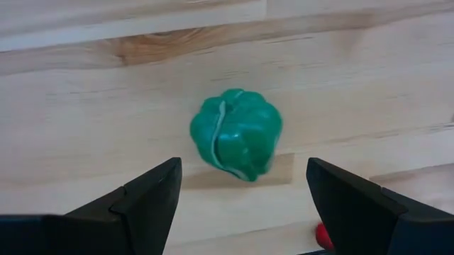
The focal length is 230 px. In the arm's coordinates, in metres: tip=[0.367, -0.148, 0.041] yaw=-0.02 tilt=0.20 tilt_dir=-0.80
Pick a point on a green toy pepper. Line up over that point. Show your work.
Green toy pepper: at (235, 134)
Spot straight below the gripper: (244, 154)
Offset right in the picture ≈ -0.004 m
Offset up in the picture ≈ 0.010 m
Picture right, in the arm's axes = (cos(yaw), sin(yaw)) = (cos(-0.02), sin(-0.02)) = (1.000, -0.020)
Picture up, in the arm's axes = (-sin(yaw), cos(yaw)) = (0.020, 1.000)
Move = offset right · picture right + offset up · picture up = -0.004 · (1.000, -0.020) + 0.010 · (0.020, 1.000) = (-0.004, 0.010) m
Goal = tip + move = (0.367, -0.148) + (-0.004, 0.010) = (0.363, -0.138) m
Length of the move = √((-0.004)² + 0.010²) = 0.011 m
Lined up already (within 0.02 m)? 0.011 < 0.02, so yes
